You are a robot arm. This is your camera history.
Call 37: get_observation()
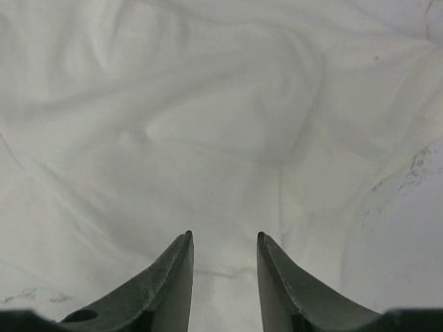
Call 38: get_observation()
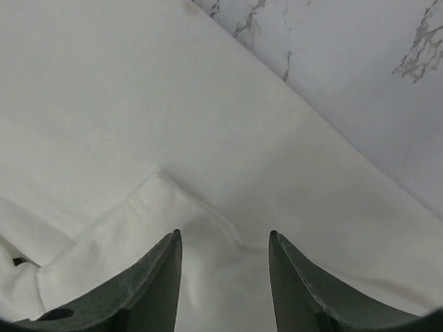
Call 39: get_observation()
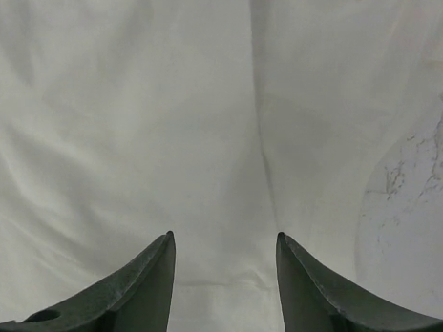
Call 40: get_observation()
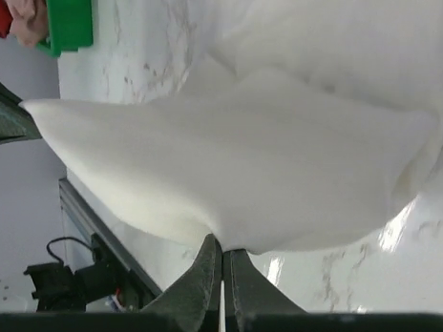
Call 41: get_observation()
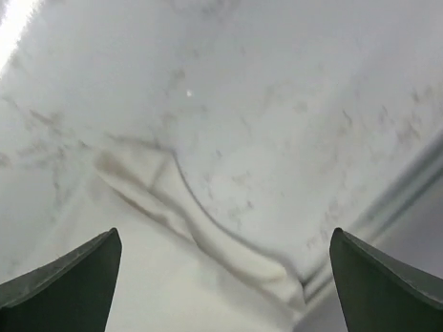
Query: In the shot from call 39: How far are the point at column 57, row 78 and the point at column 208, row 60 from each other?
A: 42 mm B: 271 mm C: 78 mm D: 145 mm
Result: C: 78 mm
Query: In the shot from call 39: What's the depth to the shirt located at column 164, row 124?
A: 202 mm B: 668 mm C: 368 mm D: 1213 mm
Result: A: 202 mm
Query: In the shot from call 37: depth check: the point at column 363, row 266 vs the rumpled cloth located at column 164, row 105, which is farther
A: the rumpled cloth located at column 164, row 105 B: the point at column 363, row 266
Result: B: the point at column 363, row 266
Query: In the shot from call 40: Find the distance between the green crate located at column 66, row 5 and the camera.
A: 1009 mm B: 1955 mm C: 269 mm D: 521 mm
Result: D: 521 mm
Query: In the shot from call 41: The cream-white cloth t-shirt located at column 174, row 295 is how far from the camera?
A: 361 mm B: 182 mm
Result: A: 361 mm
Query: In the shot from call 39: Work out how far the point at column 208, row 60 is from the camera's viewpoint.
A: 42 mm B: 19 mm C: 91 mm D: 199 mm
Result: D: 199 mm
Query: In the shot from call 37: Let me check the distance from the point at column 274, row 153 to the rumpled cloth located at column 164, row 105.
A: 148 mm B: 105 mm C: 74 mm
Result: C: 74 mm
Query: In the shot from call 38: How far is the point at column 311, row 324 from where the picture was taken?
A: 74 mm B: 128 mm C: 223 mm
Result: A: 74 mm
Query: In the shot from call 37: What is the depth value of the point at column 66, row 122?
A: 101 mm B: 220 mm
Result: B: 220 mm
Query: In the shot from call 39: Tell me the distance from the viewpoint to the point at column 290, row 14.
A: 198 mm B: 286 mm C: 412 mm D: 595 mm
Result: A: 198 mm
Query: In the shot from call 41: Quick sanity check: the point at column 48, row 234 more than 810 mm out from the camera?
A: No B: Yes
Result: A: No
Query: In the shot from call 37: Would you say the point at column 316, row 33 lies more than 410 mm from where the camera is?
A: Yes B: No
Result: B: No
